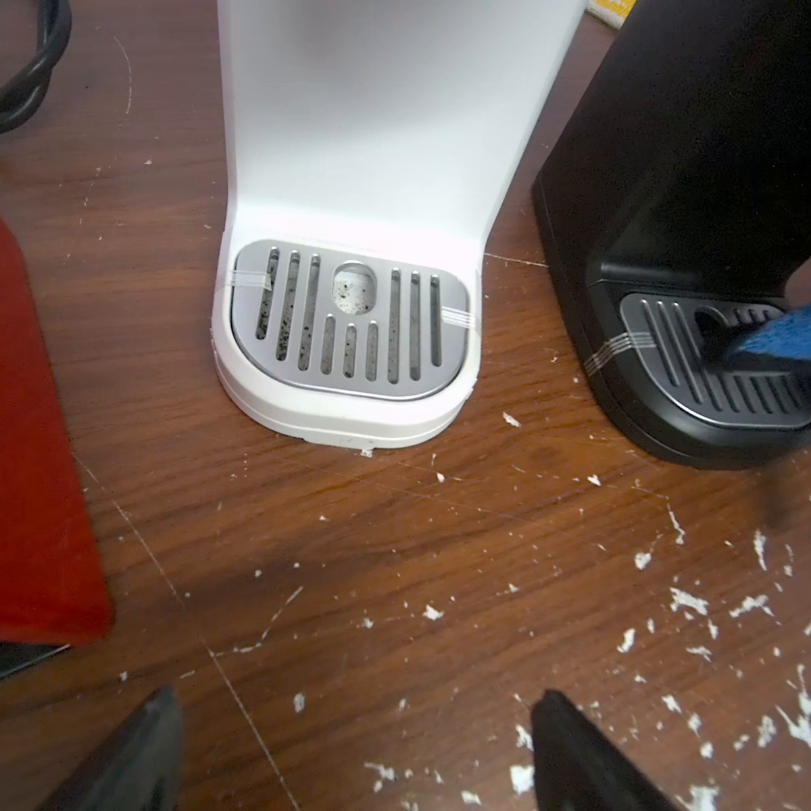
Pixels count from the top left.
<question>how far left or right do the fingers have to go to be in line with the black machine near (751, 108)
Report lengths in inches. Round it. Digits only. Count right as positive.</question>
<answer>+6</answer>
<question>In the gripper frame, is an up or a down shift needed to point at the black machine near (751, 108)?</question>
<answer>up</answer>
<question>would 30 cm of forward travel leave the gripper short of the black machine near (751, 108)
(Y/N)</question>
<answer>N.</answer>
